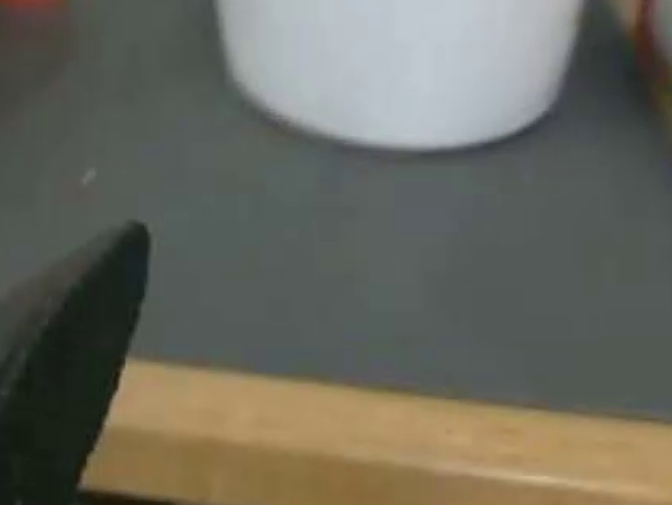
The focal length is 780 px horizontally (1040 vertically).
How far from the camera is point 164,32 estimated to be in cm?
45.7

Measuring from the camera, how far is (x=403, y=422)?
25.1 cm

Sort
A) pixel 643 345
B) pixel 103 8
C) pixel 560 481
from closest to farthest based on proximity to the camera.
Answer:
pixel 560 481
pixel 643 345
pixel 103 8

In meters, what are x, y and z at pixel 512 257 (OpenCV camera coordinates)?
(0.072, 0.002, 0.312)

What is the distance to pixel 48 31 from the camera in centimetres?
45.0

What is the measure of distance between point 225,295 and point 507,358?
102mm

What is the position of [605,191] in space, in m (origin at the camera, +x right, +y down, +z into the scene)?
(0.126, -0.021, 0.352)

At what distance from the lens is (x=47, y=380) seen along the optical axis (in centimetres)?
9.5

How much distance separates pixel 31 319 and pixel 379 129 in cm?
28.1

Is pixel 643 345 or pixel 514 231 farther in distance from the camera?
pixel 514 231

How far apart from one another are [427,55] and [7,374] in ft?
0.91

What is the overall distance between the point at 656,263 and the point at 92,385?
10.36 inches

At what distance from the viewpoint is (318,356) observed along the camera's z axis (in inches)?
10.58

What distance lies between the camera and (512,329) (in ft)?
0.92

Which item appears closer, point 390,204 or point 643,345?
point 643,345

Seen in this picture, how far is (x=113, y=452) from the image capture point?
0.25m

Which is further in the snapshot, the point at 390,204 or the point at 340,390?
the point at 390,204

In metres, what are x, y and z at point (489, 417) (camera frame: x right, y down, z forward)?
(0.051, 0.040, 0.254)

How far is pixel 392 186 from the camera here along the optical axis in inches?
13.66

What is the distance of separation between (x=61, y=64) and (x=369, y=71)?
174 millimetres

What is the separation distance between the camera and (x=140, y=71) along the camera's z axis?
0.42 meters

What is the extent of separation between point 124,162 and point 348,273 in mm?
113

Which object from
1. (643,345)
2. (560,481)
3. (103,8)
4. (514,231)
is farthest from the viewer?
(103,8)
